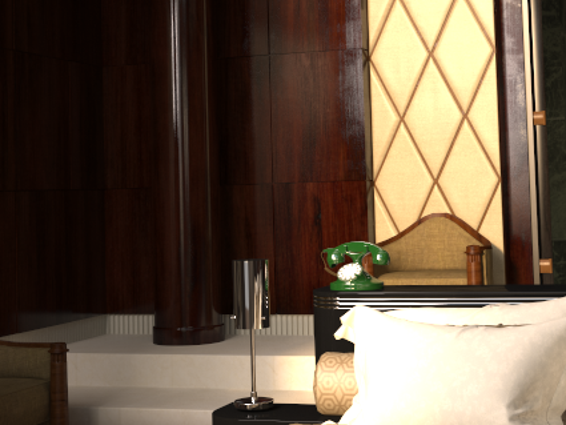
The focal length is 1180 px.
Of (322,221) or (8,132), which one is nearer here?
(8,132)

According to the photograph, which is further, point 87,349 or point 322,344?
point 87,349

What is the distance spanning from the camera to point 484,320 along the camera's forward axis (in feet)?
9.28

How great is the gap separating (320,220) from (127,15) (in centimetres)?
142

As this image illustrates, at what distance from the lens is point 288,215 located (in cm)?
555

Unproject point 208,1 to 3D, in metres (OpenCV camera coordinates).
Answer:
(-0.34, -0.97, 5.38)

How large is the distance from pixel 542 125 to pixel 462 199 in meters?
0.51

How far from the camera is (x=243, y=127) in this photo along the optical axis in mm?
5619

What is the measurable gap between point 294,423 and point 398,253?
230 cm

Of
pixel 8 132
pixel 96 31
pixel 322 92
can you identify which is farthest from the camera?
pixel 96 31

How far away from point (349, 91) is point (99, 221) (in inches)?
55.2

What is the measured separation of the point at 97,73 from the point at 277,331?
154cm

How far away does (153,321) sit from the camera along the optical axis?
19.1 feet

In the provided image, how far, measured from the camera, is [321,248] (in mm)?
5495

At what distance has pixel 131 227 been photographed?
584cm

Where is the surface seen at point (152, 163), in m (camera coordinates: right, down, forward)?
(-0.59, -0.23, 5.42)

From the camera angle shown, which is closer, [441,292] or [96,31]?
[441,292]

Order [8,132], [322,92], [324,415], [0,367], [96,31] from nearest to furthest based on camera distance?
1. [324,415]
2. [0,367]
3. [8,132]
4. [322,92]
5. [96,31]

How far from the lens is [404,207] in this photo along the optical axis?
5.44 metres

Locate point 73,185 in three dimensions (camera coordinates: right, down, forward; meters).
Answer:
(-0.98, -0.13, 5.60)

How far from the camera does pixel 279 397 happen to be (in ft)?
15.4

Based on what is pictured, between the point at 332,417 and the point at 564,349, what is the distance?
0.80 meters

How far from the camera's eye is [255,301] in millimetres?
3145
